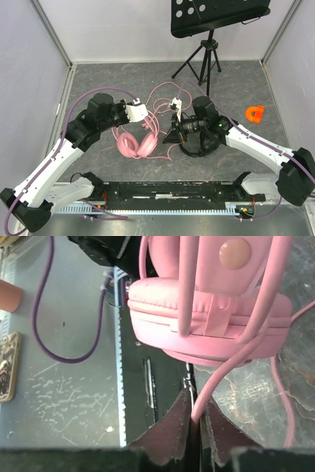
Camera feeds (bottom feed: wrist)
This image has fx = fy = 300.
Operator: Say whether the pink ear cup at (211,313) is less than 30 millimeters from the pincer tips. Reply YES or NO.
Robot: NO
